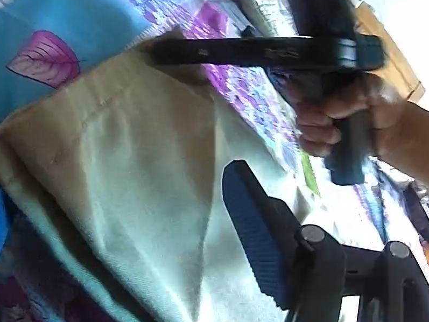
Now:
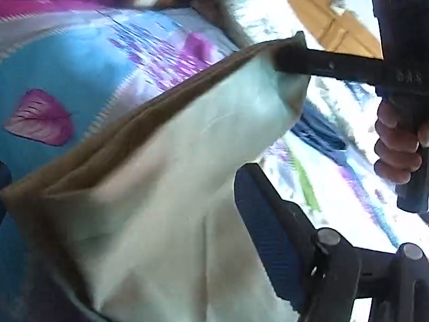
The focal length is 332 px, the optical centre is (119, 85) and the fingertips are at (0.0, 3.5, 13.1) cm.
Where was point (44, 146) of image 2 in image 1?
[48, 88]
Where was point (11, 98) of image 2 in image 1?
[18, 37]
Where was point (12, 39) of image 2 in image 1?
out of view
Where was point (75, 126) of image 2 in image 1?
[82, 72]
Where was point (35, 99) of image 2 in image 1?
[43, 41]
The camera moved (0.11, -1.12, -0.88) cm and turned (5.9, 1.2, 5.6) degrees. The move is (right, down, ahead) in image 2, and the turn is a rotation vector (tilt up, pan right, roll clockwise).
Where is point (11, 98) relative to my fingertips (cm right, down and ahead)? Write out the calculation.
Match in image 1: (18, 37)
Lens distortion: too large to triangulate
Depth by eye ~ 19.7 cm
Right of the camera ~ -6.7 cm
Down from the camera ~ 0.8 cm
From the fingertips = (right, down, depth) - fingertips = (-6.7, 0.8, 19.7) - (0.0, 3.5, 13.1) = (-6.7, -2.7, 6.6) cm
Between the fingers? no
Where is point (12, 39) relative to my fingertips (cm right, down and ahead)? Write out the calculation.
Match in image 1: out of view, so can't triangulate
Depth by eye ~ 24.6 cm
Right of the camera ~ -8.3 cm
Down from the camera ~ -3.6 cm
From the fingertips = (right, down, depth) - fingertips = (-8.3, -3.6, 24.6) - (0.0, 3.5, 13.1) = (-8.3, -7.1, 11.5) cm
Between the fingers? no
